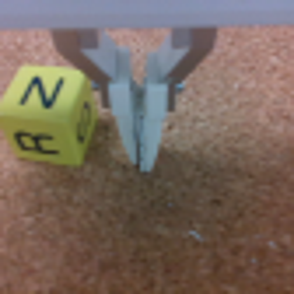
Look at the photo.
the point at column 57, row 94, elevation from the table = 3.3 cm
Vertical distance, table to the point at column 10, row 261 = 0.0 cm
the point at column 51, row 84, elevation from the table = 3.3 cm
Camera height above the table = 15.2 cm
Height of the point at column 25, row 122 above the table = 2.9 cm
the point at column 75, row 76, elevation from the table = 3.3 cm
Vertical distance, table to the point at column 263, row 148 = 0.0 cm
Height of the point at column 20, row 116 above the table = 3.2 cm
